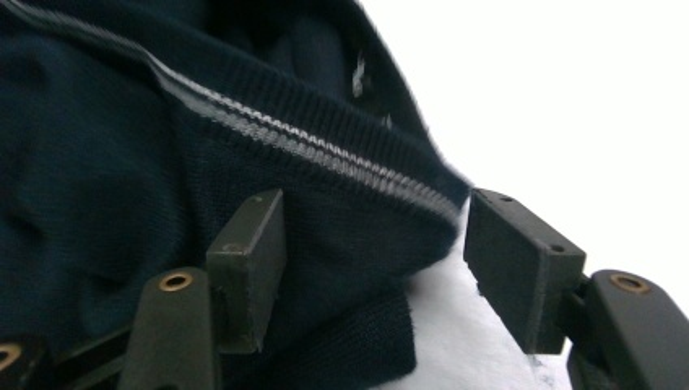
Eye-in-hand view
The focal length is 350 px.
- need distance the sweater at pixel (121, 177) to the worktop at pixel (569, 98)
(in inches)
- 7.6 inches
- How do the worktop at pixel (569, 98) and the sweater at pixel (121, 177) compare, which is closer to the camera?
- the sweater
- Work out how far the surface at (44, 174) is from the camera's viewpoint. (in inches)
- 4.7 inches
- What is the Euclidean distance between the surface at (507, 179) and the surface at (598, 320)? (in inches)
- 4.0 inches
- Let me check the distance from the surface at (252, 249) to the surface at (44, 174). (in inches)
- 3.9 inches
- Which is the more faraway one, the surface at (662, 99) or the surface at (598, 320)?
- the surface at (662, 99)
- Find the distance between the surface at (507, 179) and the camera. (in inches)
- 6.1 inches
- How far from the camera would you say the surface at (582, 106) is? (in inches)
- 6.5 inches
